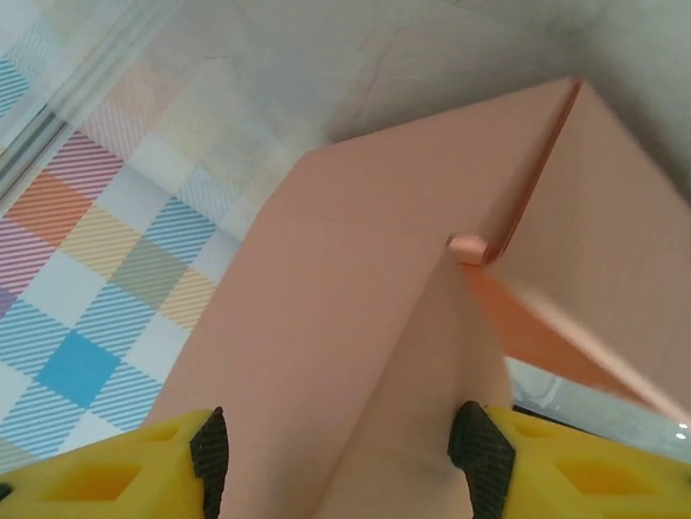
Input: distance from camera to the folded cardboard located at <366, 242>? [m] Reply in plain English.
Output: The camera is 0.123 meters from the folded cardboard located at <366, 242>.
Input: am i right that the point at <28, 298> is further from camera than the point at <76, 466>
(yes/no)
Output: Yes
Input: Find the distance between the point at <639, 478> and the camera. [m] Reply in plain English.
Output: Roughly 0.063 meters.
Input: Checking: how far is the point at <208, 202> from my camera right now? [m] Reply in plain English.
Output: Around 0.565 meters.
Input: Could you estimate how far the point at <349, 453> is from the camera? [m] Reply in plain English.
Output: Depth: 0.090 meters.
